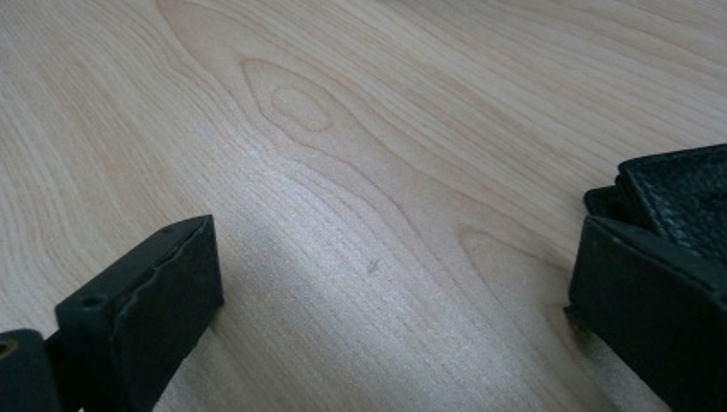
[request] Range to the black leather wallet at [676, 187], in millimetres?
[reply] 91 mm
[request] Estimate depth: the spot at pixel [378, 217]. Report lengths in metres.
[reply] 0.106 m
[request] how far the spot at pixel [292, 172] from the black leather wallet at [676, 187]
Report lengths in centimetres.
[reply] 10.1 cm
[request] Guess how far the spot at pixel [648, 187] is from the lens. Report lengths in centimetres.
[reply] 9.1 cm
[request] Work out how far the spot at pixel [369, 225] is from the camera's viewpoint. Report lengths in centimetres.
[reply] 10.5 cm
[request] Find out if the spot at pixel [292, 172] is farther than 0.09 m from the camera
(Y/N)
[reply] Y
